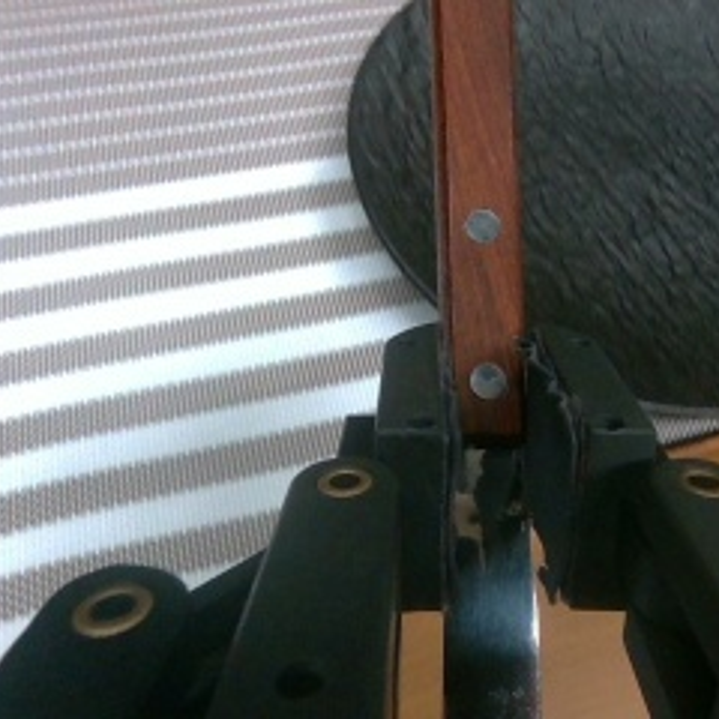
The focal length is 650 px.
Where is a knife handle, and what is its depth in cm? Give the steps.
Location: (477, 196)
Endpoints: (438, 220), (519, 216)
Size in pixels = sqrt((519 - 438)^2 + (220 - 216)^2) = 81 px
Real size ≈ 1.2 cm
Distance = focal length * real size / size in pixels = 650 * 1.2 / 81 = 9.6 cm
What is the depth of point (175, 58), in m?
0.259
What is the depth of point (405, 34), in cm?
24.2
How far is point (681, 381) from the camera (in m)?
0.192
